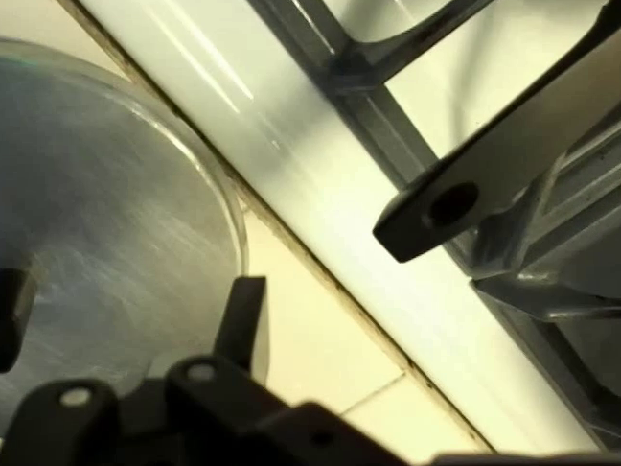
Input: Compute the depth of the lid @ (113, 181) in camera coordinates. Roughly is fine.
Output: 23 cm.
